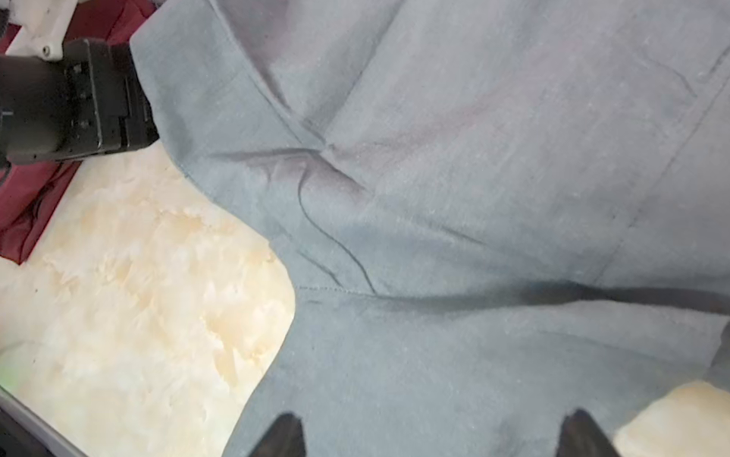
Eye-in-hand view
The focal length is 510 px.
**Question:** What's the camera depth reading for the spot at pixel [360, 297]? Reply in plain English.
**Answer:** The spot at pixel [360, 297] sits 29.0 cm from the camera.

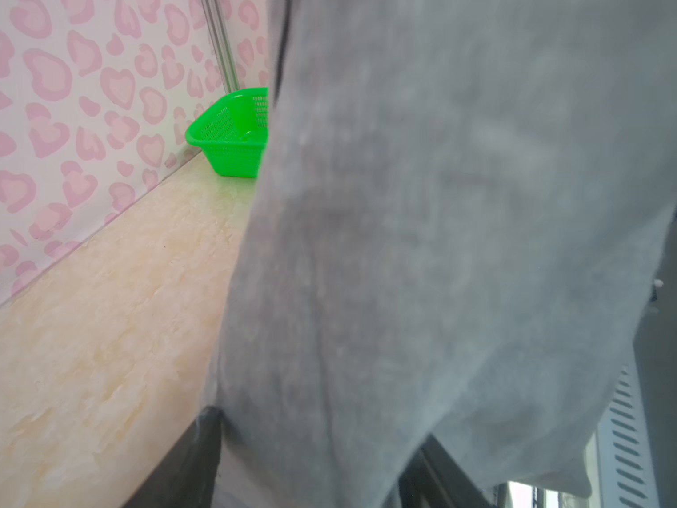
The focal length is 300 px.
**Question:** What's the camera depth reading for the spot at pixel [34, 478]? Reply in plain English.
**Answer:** The spot at pixel [34, 478] sits 28.7 cm from the camera.

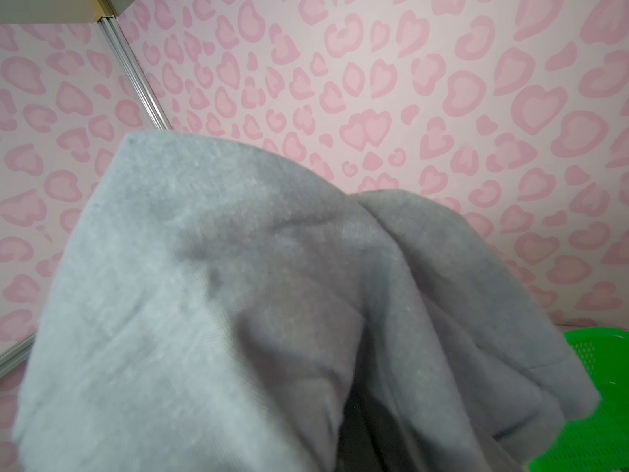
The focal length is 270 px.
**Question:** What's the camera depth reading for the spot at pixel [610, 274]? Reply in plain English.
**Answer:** The spot at pixel [610, 274] sits 51.2 cm from the camera.

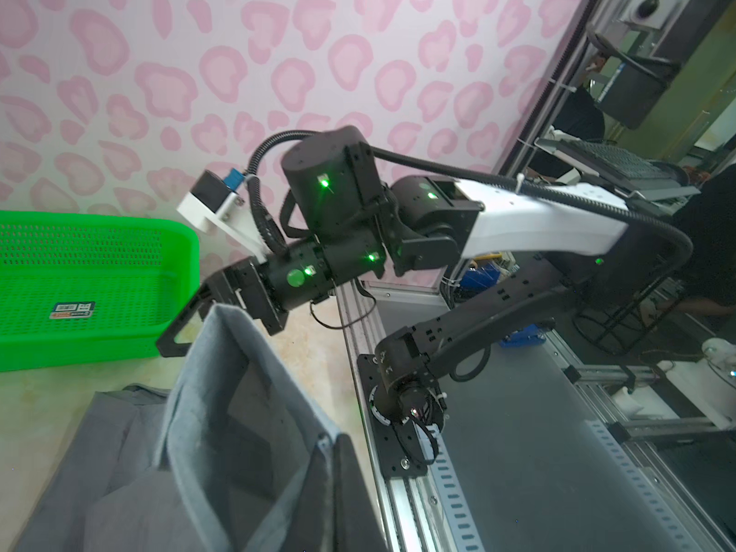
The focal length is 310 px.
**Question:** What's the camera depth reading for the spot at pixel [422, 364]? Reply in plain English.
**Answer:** The spot at pixel [422, 364] sits 41.2 cm from the camera.

